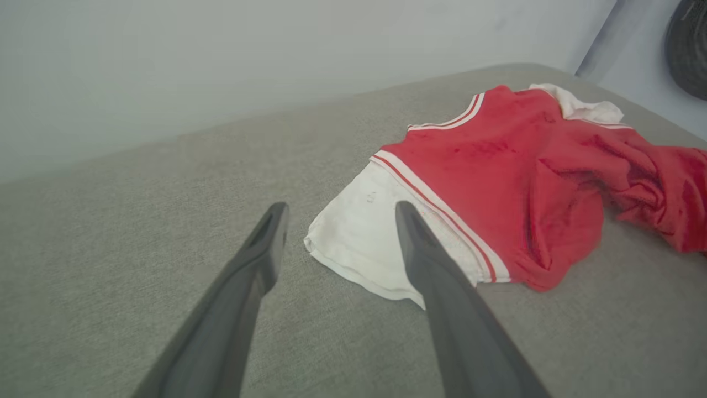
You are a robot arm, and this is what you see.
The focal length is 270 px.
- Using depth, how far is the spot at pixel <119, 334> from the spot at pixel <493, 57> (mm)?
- Around 894 millimetres.
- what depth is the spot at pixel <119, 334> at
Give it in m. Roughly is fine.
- Around 0.17 metres.
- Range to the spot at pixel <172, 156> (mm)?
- Around 304 millimetres.
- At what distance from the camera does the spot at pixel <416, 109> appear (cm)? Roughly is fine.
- Around 37 centimetres.
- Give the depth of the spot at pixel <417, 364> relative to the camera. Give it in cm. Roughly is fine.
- Around 17 centimetres.
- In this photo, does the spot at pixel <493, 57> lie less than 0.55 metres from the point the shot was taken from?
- Nope.
